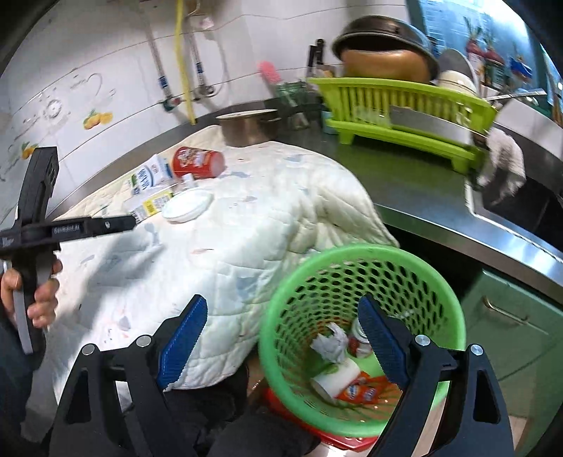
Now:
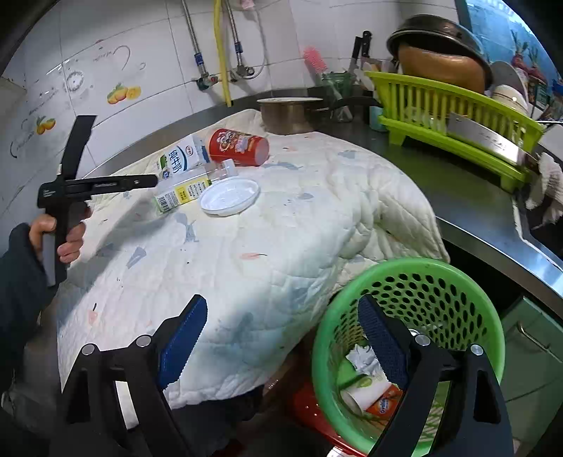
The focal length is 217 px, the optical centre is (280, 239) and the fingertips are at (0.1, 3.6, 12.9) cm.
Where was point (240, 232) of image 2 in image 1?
[194, 233]
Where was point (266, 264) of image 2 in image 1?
[212, 257]
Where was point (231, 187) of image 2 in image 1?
[188, 197]
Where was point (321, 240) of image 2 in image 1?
[260, 234]
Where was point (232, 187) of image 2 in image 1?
[189, 197]
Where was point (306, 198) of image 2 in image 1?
[250, 200]
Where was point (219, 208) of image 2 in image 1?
[177, 215]
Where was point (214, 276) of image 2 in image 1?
[172, 270]
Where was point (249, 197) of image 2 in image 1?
[201, 204]
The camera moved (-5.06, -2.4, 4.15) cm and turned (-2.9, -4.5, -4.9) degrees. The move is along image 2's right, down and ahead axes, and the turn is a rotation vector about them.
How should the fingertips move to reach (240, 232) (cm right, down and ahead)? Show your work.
Same point in image 1: (194, 233)
Lens distortion: too large to triangulate
Depth by eye ≈ 26.6 cm
Right of the camera = (x - centre x) × depth / focal length = (240 - 280) × 26.6 / 217 = -4.9 cm
Down from the camera = (y - centre y) × depth / focal length = (232 - 239) × 26.6 / 217 = -0.9 cm
Offset = (right, down, depth) - fingertips = (-4.9, -0.9, 26.6) - (0.1, 3.6, 12.9) = (-5.0, -4.5, 13.7) cm
Would the fingertips close on that exact spot? no
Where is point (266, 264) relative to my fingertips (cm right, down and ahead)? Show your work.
Same point in image 1: (212, 257)
Lens distortion: too large to triangulate
Depth by eye ≈ 22.4 cm
Right of the camera = (x - centre x) × depth / focal length = (266 - 280) × 22.4 / 217 = -1.4 cm
Down from the camera = (y - centre y) × depth / focal length = (264 - 239) × 22.4 / 217 = 2.6 cm
Offset = (right, down, depth) - fingertips = (-1.4, 2.6, 22.4) - (0.1, 3.6, 12.9) = (-1.5, -1.0, 9.5) cm
Would the fingertips close on that exact spot? no
